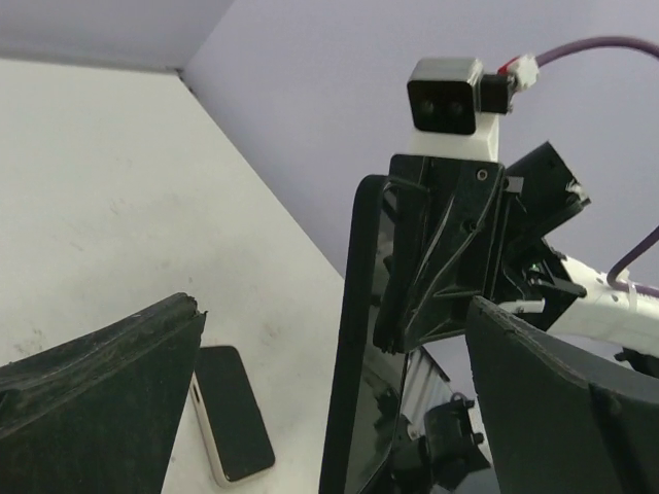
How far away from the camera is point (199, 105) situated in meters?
0.847

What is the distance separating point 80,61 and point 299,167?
0.393 meters

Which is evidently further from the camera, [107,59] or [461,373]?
[461,373]

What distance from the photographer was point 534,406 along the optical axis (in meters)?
0.090

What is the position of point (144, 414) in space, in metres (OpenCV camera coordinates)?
(-0.045, 0.041, 0.110)

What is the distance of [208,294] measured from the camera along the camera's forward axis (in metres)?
0.578

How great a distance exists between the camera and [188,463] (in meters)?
0.427

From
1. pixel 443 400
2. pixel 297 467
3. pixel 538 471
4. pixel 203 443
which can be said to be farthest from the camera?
pixel 443 400

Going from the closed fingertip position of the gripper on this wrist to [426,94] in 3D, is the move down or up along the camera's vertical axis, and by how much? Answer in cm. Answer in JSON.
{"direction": "up", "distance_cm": 10.9}

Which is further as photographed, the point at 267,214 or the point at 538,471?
the point at 267,214

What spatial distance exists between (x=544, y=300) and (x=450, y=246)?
15.6 centimetres

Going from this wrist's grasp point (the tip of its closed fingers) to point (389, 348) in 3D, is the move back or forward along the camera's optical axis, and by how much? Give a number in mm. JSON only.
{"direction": "forward", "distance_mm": 47}

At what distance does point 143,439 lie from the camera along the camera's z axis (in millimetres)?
110

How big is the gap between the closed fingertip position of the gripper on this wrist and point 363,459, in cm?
8.3

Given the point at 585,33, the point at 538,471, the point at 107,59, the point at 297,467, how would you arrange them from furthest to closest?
the point at 107,59 > the point at 585,33 > the point at 297,467 > the point at 538,471

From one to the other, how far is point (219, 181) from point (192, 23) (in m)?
0.311

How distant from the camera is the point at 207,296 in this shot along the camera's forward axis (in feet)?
1.879

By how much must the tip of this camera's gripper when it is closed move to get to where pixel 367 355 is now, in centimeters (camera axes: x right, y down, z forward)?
(1.5, 2.6, 3.3)

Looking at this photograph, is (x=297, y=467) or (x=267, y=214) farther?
(x=267, y=214)

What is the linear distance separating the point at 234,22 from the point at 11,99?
1.463ft

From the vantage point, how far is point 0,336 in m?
0.380

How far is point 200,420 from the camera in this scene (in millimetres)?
458

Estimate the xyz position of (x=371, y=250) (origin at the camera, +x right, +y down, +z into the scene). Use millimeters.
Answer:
(17, 1, 178)

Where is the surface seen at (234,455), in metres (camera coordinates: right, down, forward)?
(-0.097, 0.213, 0.453)

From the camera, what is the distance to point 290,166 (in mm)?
882

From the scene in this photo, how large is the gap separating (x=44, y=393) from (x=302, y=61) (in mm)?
831

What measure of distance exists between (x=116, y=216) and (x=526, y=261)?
0.462 meters
